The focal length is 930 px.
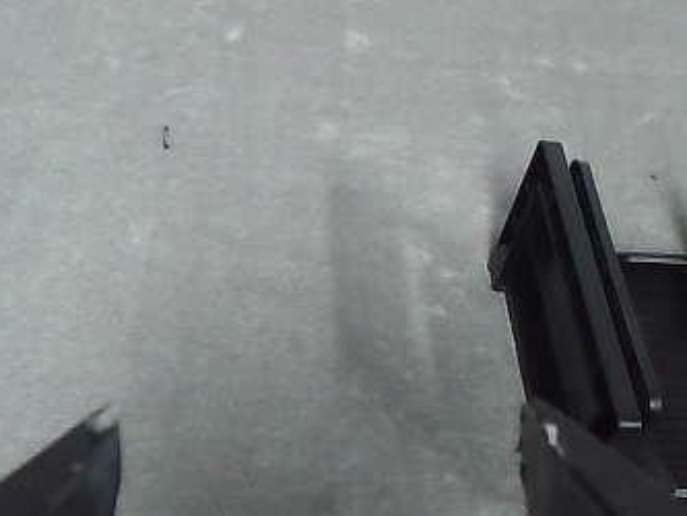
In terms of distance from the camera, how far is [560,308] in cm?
33.6

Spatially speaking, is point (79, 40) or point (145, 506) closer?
point (145, 506)

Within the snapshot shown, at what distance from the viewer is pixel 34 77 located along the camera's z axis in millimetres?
447

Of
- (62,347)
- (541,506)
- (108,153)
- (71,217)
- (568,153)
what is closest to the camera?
(541,506)

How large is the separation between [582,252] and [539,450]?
8.49 inches

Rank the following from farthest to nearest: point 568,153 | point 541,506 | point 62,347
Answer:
point 568,153
point 62,347
point 541,506

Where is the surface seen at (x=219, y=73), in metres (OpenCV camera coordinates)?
(-0.062, -0.093, 0.464)

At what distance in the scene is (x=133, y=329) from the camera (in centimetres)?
36.7

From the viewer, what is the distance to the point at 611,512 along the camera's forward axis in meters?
0.093

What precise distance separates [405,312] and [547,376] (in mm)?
64

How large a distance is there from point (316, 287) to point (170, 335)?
2.51 inches

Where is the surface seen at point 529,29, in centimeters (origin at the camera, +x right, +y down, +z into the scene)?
(10.3, -12.6, 51.6)

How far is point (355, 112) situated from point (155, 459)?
20.2 cm

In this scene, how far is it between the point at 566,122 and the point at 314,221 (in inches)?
5.84

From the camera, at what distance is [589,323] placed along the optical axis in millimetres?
302

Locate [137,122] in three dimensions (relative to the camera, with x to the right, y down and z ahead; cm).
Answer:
(-9.7, -6.4, 43.7)

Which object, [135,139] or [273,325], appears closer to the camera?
[273,325]

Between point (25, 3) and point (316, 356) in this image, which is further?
point (25, 3)

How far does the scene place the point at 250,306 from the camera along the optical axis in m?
0.380

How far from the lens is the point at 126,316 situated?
0.370m

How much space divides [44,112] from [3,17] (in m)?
0.075

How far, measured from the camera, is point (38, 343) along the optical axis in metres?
0.358

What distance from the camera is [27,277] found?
1.232 feet
